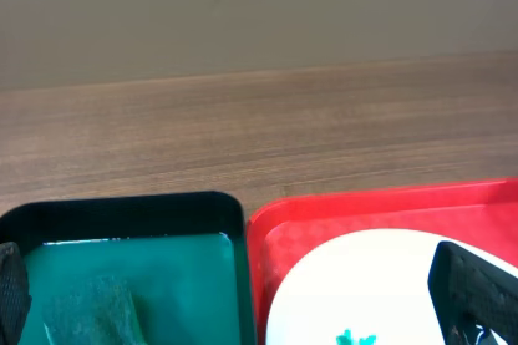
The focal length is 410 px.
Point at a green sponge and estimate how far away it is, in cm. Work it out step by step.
Pixel: (89, 314)
Edges: (42, 310), (135, 310)
Size in the image = 135 − 42 = 93 px
True size ≈ 6.3 cm
Depth = focal length × true size ÷ size in the image = 410 × 6.3 ÷ 93 = 27.8 cm
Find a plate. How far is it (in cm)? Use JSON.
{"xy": [355, 287], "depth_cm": 27.5}
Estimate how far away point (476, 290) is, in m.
0.079
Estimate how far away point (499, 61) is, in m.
0.604
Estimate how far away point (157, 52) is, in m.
0.584
